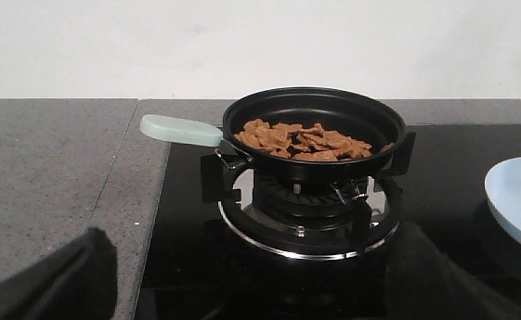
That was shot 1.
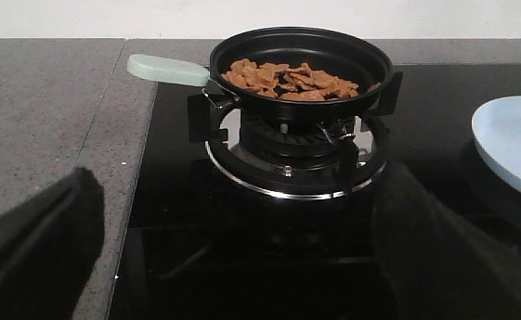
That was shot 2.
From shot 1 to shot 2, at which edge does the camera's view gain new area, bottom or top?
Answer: Bottom
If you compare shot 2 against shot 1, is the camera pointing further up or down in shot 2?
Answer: Down
